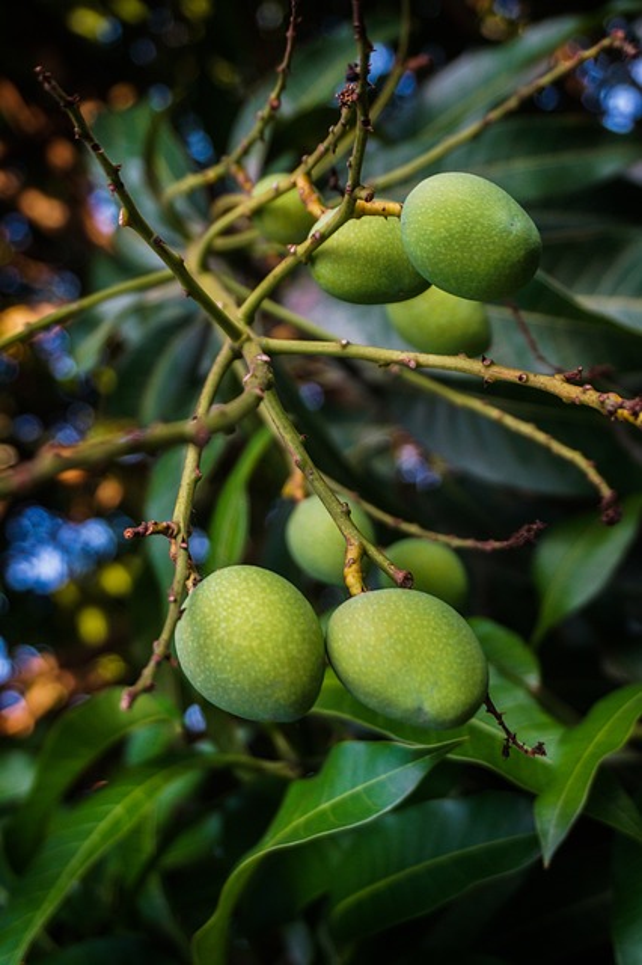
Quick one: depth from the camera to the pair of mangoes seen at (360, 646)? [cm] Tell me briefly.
Maybe 63.2 centimetres.

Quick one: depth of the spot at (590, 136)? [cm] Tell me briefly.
Maybe 111.1 centimetres.

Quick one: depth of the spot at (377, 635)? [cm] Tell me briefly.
Maybe 63.1 centimetres.

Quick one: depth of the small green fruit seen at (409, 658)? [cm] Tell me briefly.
Maybe 62.8 centimetres.

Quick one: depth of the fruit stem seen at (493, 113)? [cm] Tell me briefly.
Maybe 87.9 centimetres.

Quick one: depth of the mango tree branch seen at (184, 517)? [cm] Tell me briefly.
Maybe 62.8 centimetres.

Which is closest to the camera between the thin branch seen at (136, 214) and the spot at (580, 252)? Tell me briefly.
The thin branch seen at (136, 214) is nearer.

